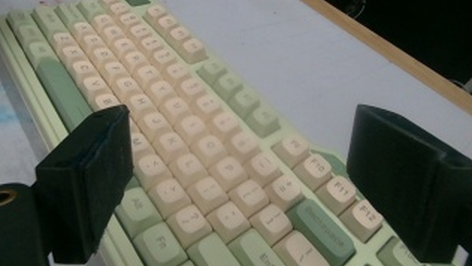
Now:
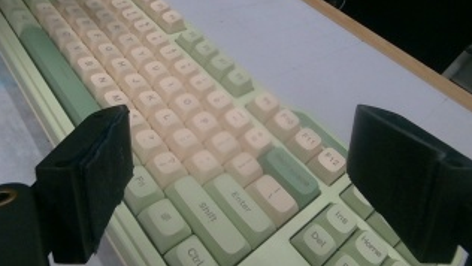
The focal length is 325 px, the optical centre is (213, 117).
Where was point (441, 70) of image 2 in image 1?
[464, 83]
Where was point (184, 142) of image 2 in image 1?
[208, 194]
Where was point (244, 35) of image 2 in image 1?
[266, 58]
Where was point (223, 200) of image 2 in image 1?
[250, 264]
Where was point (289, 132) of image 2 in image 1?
[319, 180]
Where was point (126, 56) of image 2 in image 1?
[145, 91]
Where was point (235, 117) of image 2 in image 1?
[262, 163]
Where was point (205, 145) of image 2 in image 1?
[230, 197]
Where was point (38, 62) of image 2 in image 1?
[54, 99]
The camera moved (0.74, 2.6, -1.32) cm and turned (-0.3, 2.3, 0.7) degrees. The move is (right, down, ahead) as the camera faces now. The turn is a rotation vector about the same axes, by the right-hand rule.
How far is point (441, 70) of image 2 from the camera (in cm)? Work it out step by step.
Match in image 1: (464, 83)
Lens distortion: small
With the camera's turn undone = (464, 83) rotated by (0.3, -2.3, -0.7) degrees = (443, 79)
Parallax in y = 79 - 70 = 9 px, too small to triangulate
Depth by eye ≈ 146.5 cm
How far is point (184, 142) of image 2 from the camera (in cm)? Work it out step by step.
Match in image 1: (208, 194)
Lens distortion: small
With the camera's turn undone = (208, 194) rotated by (0.3, -2.3, -0.7) degrees = (196, 192)
Parallax in y = 192 - 142 = 50 px
Pixels from centre = 192 - 117 = 75 px
Depth = (focal length · move down - pixels from centre · move ahead) / parallax = (325 · 2.6 - 75 · (-1.32)) / 50 = (845 - (-99)) / 50 = 944 / 50 = 18.9 cm
